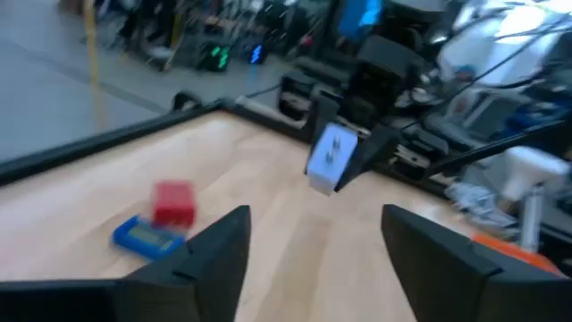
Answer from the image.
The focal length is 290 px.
What depth would a depth sensor at the camera report for point (76, 207)? Use a full sentence. -> The scene depth at point (76, 207) is 0.31 metres.
What depth would a depth sensor at the camera report for point (12, 181)? Use a full sentence. -> The scene depth at point (12, 181) is 0.32 metres.
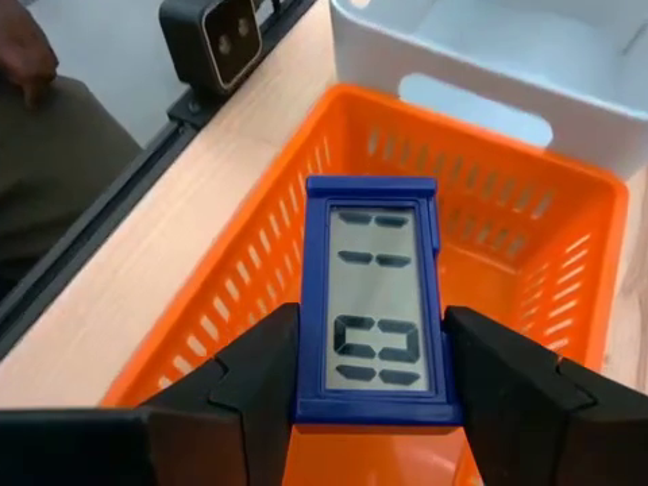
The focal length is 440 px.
What depth would a depth sensor at the camera report for point (201, 24)? Use a full sentence. -> The scene depth at point (201, 24) is 0.20 metres.
What depth would a depth sensor at the camera report for point (477, 334)? Use a full sentence. -> The scene depth at point (477, 334) is 0.09 metres.
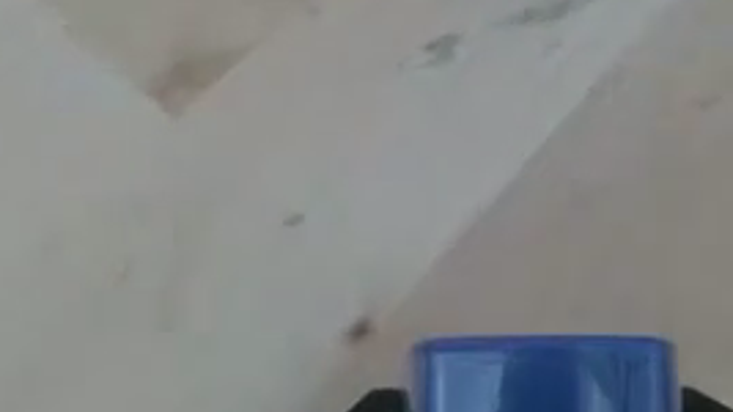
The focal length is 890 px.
What depth would a depth sensor at the camera report for point (470, 309)? Use a full sentence. -> The scene depth at point (470, 309) is 0.14 metres.
What depth would a depth sensor at the camera report for point (503, 221)? Use a full sentence. -> The scene depth at point (503, 221) is 0.14 metres.
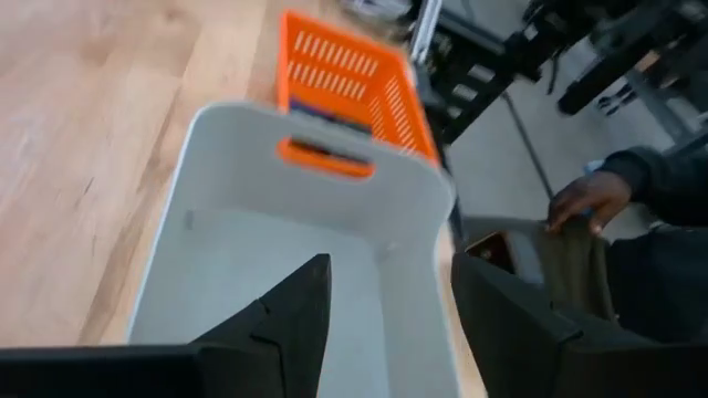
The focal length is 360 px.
What depth would a depth sensor at the camera report for point (475, 197)? Use a full sentence. -> The scene depth at point (475, 197) is 1.83 metres.
What depth would a depth sensor at the camera report for point (378, 182)? Use a full sentence. -> The scene depth at point (378, 182) is 0.22 metres.
